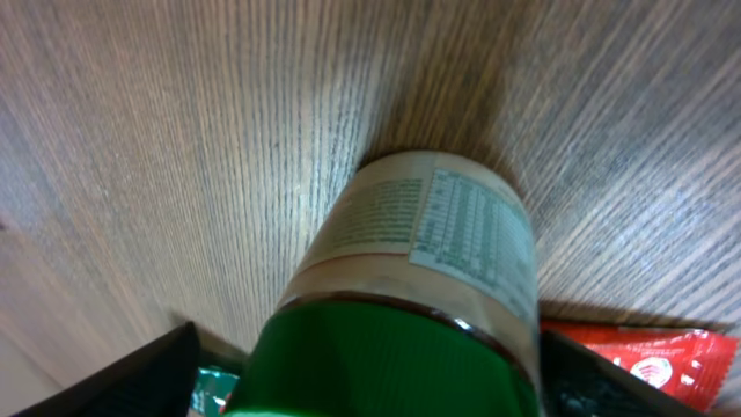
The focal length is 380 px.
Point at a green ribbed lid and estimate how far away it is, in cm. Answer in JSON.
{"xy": [351, 358], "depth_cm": 6.4}
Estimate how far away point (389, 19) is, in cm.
9.7
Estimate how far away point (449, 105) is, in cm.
10.7
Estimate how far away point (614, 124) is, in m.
0.097
